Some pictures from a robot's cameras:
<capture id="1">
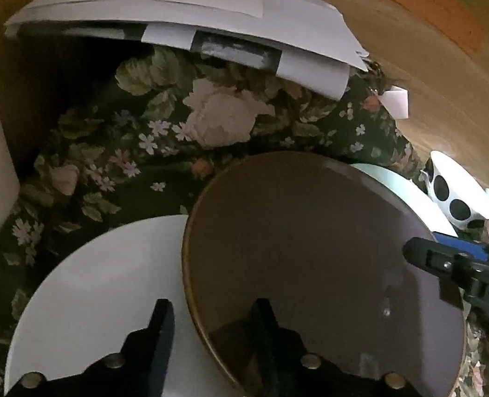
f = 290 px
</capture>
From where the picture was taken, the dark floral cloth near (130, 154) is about 19.8 centimeters away.
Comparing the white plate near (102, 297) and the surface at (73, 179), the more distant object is the surface at (73, 179).
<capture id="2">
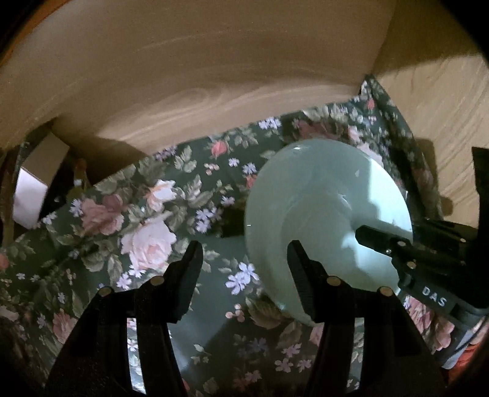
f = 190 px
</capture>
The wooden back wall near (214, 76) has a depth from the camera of 15.9 centimeters.
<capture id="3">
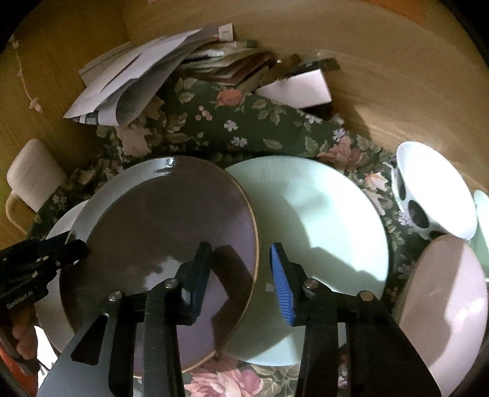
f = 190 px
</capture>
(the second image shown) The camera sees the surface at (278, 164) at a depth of 13.7 centimeters.
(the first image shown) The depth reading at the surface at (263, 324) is 10.1 centimeters.
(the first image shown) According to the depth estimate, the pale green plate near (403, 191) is 28.9 centimeters from the camera.
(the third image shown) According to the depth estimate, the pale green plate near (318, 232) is 15.4 centimeters from the camera.
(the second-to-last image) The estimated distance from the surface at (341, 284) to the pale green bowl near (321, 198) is 10.4 centimeters.
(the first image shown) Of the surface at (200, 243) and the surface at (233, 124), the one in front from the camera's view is the surface at (200, 243).
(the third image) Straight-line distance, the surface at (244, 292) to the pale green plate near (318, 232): 8.9 centimeters.
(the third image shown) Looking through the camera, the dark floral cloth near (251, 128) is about 15.8 centimeters away.
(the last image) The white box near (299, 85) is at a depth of 14.5 centimeters.
